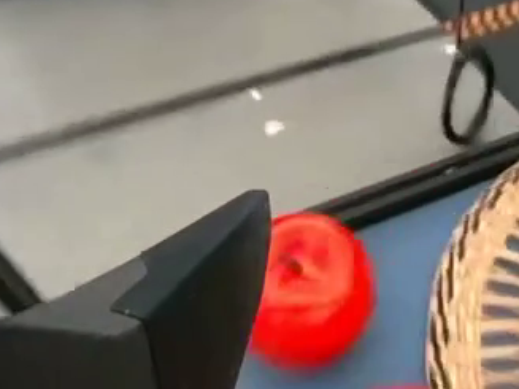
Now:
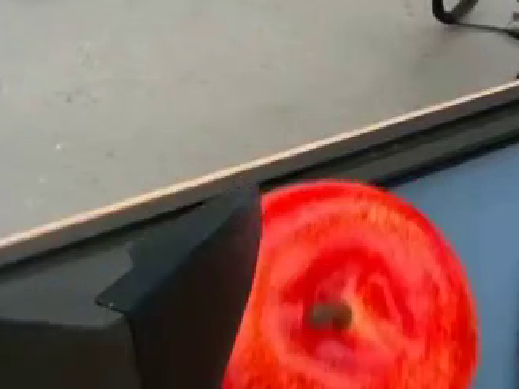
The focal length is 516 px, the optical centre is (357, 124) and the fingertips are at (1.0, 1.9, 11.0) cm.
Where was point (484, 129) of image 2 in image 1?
[406, 192]
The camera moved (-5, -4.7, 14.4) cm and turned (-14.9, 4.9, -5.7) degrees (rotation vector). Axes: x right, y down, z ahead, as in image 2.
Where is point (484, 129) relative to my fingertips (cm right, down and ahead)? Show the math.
In image 1: (406, 192)
Lens distortion: small
Without the rotation = (406, 192) rotated by (14.9, -4.9, 5.7) degrees = (361, 60)
Disparity in x = 361 − 484 = -123 px
Pixels from centre = 361 − 357 = 4 px
Depth = (focal length × move right − pixels from centre × move ahead) / disparity = (516 × (-5) − 4 × 14.4) / (-123) = (-2580 − 57.6) / (-123) = -2637.6 / (-123) = 21.4 cm
Right of the camera = (x − centre x) × depth / focal length = (484 − 357) × 21.4 / 516 = 5.3 cm
Down from the camera = (y − centre y) × depth / focal length = (129 − 124) × 21.4 / 516 = 0.2 cm
From the fingertips = (right, down, depth) − fingertips = (5.3, 0.2, 21.4) − (1.0, 1.9, 11.0) = (4.3, -1.7, 10.4) cm
If I closed now, would that point be between the fingertips? no
